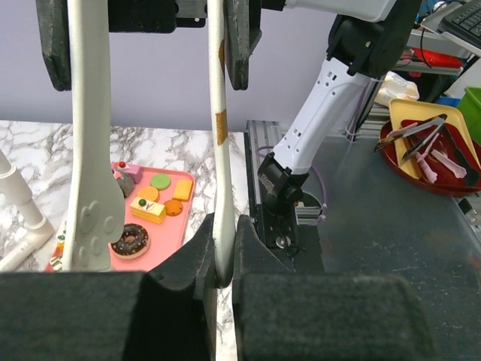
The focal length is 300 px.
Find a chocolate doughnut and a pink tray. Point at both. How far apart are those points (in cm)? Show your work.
Chocolate doughnut: at (132, 244), depth ≈ 53.3 cm
Pink tray: at (166, 236), depth ≈ 58.1 cm
Difference in the image plane ≈ 5.0 cm
Depth difference = 58.1 − 53.3 = 4.8 cm
Total distance = √(difference in the image plane² + depth difference²) = √(5.0² + 4.8²) = 6.9 cm
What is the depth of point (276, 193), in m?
0.548
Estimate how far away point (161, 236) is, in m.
0.580
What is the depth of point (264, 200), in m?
0.630
